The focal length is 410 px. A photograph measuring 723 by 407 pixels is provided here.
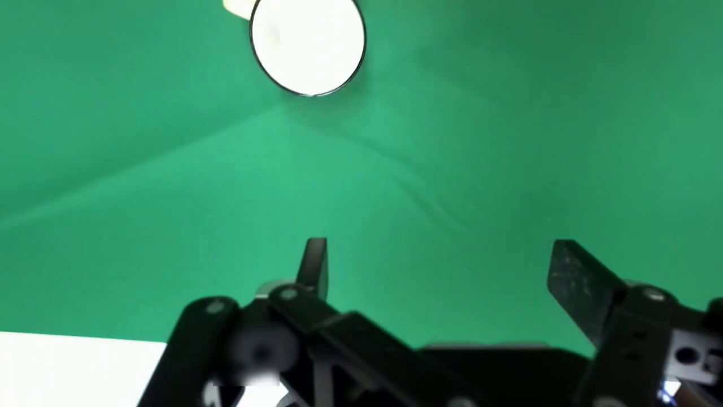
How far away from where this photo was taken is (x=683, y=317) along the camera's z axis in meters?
0.11

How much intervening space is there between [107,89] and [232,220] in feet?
0.63

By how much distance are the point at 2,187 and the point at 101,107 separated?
0.548 ft

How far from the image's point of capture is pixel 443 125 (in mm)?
466

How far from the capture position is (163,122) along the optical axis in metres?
0.45

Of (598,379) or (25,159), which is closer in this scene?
(598,379)

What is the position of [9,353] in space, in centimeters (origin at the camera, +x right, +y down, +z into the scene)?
(-50.7, 21.1, 59.4)

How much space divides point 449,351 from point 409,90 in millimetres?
389

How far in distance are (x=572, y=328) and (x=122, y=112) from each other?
0.64 m

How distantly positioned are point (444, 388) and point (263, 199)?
17.78 inches

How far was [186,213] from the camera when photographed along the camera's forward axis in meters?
0.51

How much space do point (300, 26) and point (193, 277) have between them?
1.163 ft

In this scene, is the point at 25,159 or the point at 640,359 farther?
the point at 25,159

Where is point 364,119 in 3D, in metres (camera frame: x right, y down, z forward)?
(0.001, -0.095, 0.460)

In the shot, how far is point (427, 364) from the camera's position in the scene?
0.08 m

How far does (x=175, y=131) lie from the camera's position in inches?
18.12

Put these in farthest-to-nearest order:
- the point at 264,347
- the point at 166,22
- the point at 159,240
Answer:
the point at 159,240 > the point at 166,22 > the point at 264,347

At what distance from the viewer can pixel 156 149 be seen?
468 mm

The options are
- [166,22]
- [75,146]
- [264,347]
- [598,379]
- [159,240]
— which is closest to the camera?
[598,379]

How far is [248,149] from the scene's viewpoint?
0.47m

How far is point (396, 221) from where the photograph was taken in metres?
0.52

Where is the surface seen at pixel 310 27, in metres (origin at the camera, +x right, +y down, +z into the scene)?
(-0.049, -0.162, 0.378)

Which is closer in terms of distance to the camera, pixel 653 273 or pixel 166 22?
pixel 166 22
